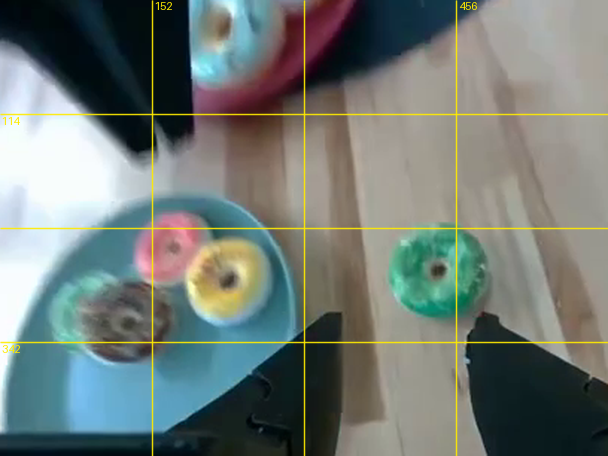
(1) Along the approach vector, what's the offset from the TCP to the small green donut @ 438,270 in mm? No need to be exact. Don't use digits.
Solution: One hundred twenty-four millimetres
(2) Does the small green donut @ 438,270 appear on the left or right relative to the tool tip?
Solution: Right
